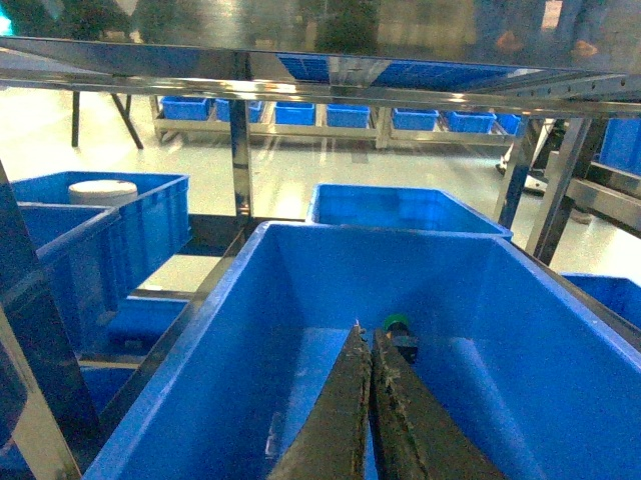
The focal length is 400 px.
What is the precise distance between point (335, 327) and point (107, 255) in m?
0.364

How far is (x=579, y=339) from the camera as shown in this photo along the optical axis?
37.3 centimetres

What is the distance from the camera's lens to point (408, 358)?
56.0 centimetres

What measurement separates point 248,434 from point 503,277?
1.247ft

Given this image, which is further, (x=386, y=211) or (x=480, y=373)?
(x=386, y=211)

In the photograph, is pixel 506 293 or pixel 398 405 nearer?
pixel 398 405

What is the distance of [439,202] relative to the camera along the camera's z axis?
39.46 inches

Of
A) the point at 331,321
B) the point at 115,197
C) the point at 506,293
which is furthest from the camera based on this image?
the point at 115,197

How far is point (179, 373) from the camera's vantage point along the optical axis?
0.265m

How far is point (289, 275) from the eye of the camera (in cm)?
61.1

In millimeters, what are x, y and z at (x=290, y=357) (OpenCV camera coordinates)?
(-52, 157, 566)

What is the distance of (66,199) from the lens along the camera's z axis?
3.313 ft

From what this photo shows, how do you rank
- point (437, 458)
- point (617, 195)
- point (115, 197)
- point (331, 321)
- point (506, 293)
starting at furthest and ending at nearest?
point (115, 197), point (617, 195), point (331, 321), point (506, 293), point (437, 458)

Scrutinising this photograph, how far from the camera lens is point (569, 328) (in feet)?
1.278

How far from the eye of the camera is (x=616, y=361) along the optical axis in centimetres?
32.5

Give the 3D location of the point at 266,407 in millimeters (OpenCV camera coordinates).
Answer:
(-73, 191, 474)

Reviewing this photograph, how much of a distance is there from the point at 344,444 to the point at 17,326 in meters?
0.270

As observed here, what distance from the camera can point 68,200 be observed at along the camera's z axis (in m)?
1.017

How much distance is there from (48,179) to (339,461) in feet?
3.700

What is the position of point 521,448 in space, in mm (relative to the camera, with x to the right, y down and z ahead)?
(212, 223, 437)

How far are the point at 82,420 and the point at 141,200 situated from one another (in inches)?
19.80

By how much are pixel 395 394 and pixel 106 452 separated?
196mm

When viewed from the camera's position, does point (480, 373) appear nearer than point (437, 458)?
No
